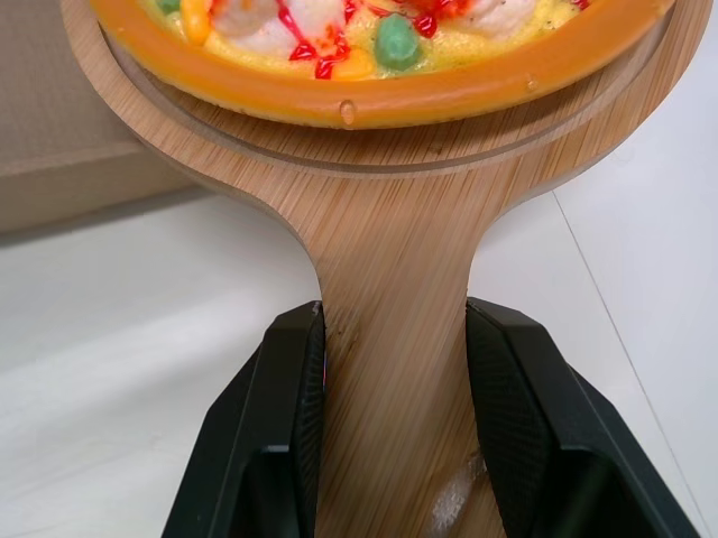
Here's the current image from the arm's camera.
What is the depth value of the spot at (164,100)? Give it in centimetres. The depth is 11.2 centimetres.
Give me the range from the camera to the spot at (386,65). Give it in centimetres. The spot at (386,65) sits about 9.5 centimetres away.
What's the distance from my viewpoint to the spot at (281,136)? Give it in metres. It's about 0.104 metres away.
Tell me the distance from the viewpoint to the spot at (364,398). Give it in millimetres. Maybe 89 millimetres.
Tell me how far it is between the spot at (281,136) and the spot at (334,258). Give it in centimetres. ~3.3 centimetres
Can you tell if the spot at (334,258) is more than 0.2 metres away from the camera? No
